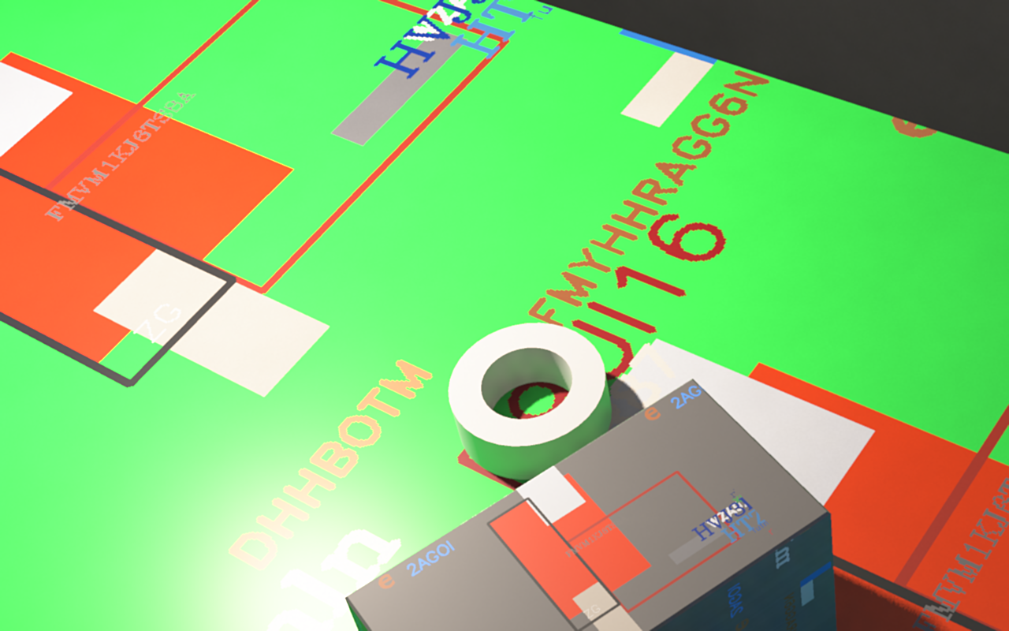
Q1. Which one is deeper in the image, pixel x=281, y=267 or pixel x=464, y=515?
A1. Pixel x=281, y=267.

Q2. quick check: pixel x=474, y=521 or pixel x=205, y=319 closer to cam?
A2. Pixel x=474, y=521.

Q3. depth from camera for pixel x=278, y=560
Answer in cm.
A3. Around 60.7 cm.

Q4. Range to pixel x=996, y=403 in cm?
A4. Around 60.1 cm.

